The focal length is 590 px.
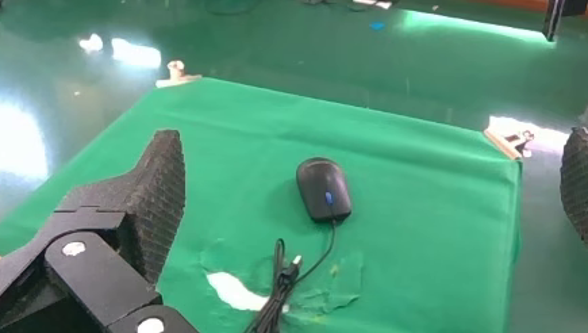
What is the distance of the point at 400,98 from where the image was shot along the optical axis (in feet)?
7.71

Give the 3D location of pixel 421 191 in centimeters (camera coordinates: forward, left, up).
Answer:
(76.4, -16.7, -3.2)

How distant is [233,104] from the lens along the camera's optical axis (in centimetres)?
93.2

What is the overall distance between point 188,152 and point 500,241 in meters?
0.43

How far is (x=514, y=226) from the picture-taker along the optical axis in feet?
2.35

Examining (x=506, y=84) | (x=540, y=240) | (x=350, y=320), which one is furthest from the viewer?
(x=506, y=84)

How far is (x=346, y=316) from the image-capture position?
61.6 centimetres

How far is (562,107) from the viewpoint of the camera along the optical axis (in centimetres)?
225.4

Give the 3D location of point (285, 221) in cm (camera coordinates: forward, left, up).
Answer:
(72.5, 0.8, -6.5)

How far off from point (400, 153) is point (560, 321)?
0.94 metres

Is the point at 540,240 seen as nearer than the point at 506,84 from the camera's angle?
Yes

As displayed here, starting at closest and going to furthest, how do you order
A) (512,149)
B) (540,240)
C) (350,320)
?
(350,320) → (512,149) → (540,240)

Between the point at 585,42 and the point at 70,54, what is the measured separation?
2410 mm

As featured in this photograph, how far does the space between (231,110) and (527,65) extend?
79.48 inches

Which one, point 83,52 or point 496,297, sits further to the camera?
point 83,52

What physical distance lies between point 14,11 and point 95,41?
591 mm

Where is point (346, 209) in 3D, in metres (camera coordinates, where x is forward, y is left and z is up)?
(0.723, -0.065, -0.051)

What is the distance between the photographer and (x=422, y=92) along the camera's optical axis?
93.27 inches

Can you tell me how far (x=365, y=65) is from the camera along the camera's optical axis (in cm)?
256.9

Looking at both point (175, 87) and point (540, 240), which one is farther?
point (540, 240)

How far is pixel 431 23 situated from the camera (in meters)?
2.89

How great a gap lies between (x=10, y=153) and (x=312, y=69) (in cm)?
121.0

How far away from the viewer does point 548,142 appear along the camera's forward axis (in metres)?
2.07
